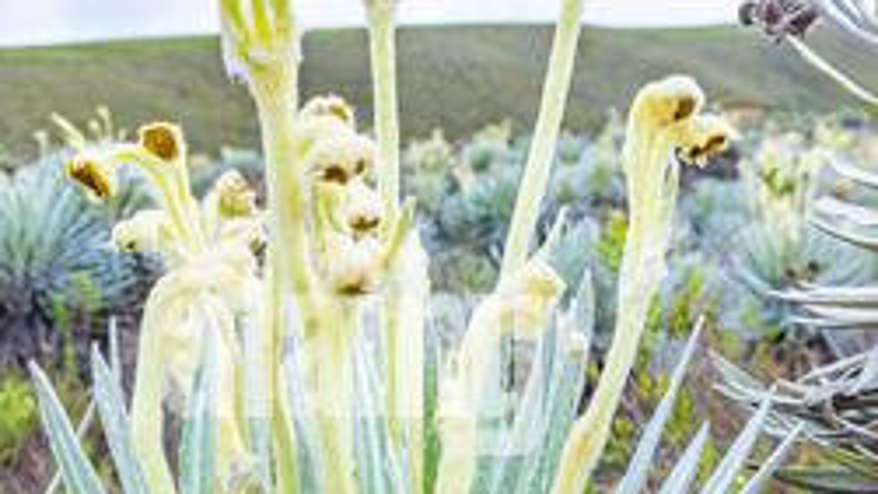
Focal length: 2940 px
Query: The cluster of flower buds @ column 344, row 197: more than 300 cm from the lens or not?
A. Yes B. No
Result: B. No
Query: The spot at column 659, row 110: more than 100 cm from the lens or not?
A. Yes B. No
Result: A. Yes
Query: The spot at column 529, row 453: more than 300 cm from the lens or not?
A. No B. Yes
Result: A. No
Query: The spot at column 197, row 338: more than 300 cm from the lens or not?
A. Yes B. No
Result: B. No
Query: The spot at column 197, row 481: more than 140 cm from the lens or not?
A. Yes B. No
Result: A. Yes
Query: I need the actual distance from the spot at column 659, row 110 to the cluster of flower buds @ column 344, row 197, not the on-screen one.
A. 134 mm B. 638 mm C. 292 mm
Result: C. 292 mm
